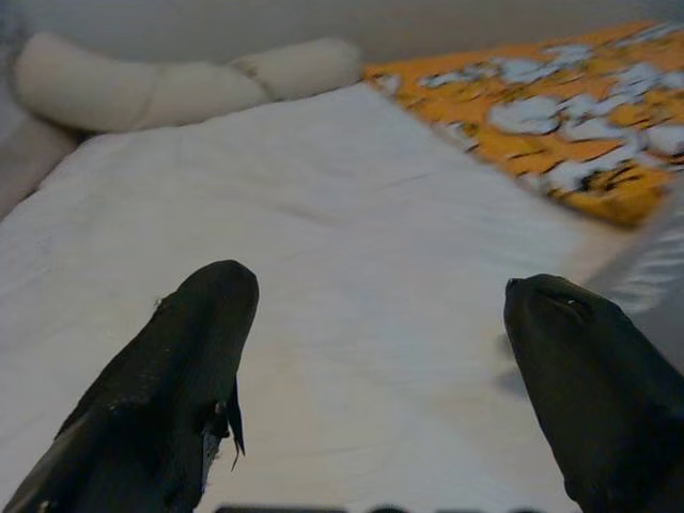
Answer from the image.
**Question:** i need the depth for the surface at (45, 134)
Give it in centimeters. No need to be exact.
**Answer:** Roughly 87 cm

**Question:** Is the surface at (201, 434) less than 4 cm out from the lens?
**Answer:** No

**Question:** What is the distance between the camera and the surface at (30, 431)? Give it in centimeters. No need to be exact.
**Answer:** Roughly 33 cm

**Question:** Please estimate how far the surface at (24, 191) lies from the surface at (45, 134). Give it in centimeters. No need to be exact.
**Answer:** Roughly 20 cm

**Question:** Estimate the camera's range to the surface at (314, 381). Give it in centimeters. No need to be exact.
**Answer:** Roughly 34 cm

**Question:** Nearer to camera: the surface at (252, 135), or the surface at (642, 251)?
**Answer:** The surface at (642, 251)

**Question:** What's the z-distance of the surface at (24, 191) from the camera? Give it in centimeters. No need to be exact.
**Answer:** Roughly 73 cm

